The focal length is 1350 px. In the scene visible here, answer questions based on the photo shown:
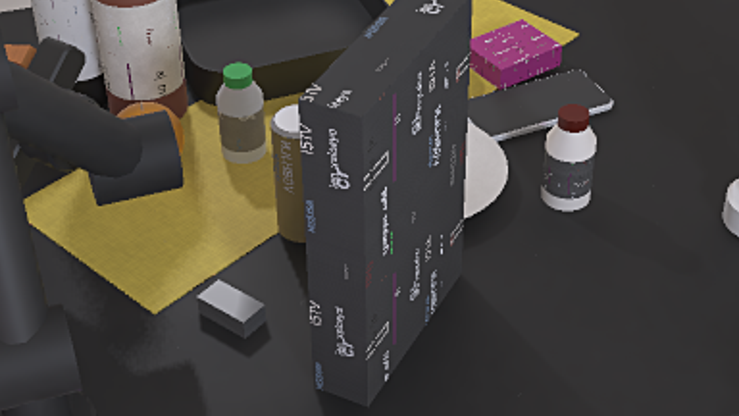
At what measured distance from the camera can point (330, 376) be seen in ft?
3.798

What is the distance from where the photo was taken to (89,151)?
1.109m

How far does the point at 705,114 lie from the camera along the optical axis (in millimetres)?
1489

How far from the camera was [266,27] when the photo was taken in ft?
5.368

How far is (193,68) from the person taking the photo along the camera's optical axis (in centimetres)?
150.6

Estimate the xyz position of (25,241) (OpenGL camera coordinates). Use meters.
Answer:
(-0.262, -0.026, -1.020)

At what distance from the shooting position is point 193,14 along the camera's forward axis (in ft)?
5.459

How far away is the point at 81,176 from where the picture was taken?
141.5 cm

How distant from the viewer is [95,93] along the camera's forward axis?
4.938 feet

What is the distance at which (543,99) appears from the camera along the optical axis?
59.03 inches
